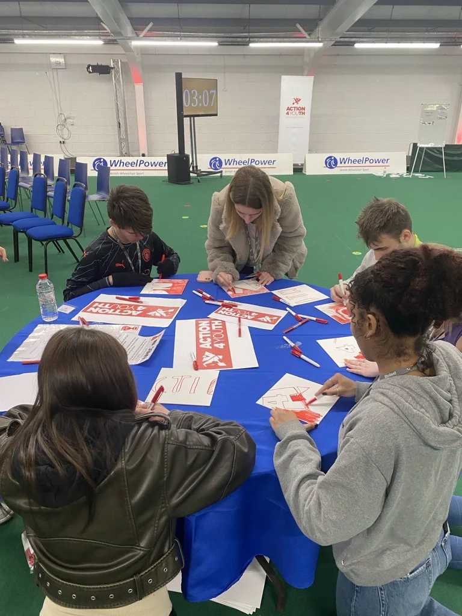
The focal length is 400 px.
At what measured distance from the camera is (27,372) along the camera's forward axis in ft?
4.55

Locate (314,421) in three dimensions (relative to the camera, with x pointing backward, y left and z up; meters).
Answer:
(-1.14, -0.24, -0.32)

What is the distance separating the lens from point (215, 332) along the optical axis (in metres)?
1.64

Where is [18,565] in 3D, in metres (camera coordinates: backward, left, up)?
(-1.48, 0.78, -0.95)

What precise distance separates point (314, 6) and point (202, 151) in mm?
4087

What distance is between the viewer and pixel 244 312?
5.95ft

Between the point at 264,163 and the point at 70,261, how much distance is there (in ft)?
20.3

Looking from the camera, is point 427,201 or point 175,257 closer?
point 175,257

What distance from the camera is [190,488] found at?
84 centimetres

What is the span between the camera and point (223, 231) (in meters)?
2.26

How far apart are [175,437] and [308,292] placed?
136 centimetres

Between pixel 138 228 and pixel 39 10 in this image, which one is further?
pixel 39 10

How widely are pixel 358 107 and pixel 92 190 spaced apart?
737 centimetres

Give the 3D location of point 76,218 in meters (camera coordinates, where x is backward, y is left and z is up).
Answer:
(-4.18, 1.61, 0.93)

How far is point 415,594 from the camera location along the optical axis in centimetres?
97

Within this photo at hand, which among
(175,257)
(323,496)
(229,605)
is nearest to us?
(323,496)

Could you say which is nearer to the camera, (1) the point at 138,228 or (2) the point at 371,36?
(1) the point at 138,228

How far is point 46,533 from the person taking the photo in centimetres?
80

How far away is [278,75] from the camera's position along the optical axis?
10.2 m

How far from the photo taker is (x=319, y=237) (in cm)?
516

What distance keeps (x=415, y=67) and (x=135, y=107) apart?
722 cm

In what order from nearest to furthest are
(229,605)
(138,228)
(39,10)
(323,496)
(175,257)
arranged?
1. (323,496)
2. (229,605)
3. (138,228)
4. (175,257)
5. (39,10)

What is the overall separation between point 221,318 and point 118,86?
10219 mm
